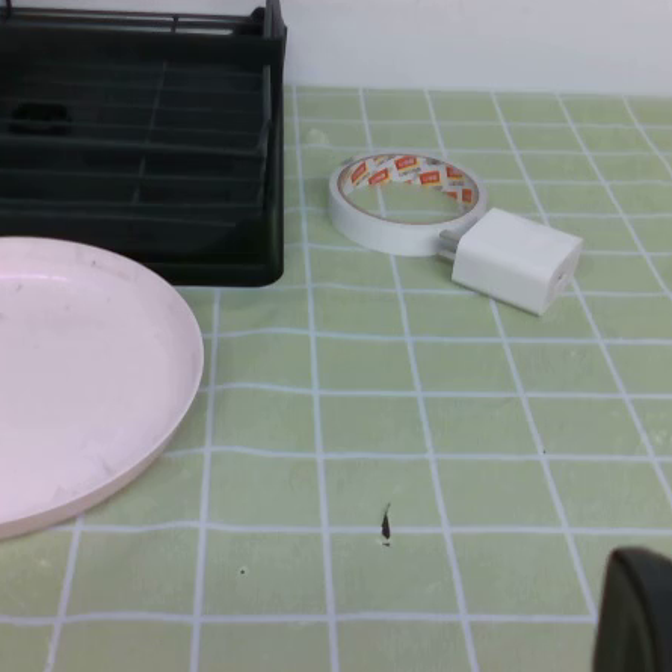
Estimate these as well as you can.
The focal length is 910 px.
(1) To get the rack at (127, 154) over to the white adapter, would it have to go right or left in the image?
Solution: right
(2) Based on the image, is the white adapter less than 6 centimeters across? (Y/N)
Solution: Y
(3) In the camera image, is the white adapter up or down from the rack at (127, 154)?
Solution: down
